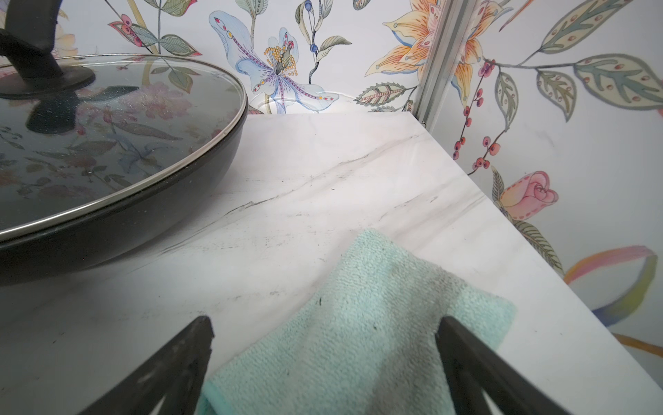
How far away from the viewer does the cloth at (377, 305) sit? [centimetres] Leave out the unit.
13.7
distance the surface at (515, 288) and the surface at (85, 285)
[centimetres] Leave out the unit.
35.7
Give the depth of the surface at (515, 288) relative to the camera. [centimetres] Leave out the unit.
20.2
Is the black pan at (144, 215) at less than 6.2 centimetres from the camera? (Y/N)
N
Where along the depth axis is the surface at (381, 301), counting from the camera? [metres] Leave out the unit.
0.138
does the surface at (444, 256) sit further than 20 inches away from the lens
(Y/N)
N
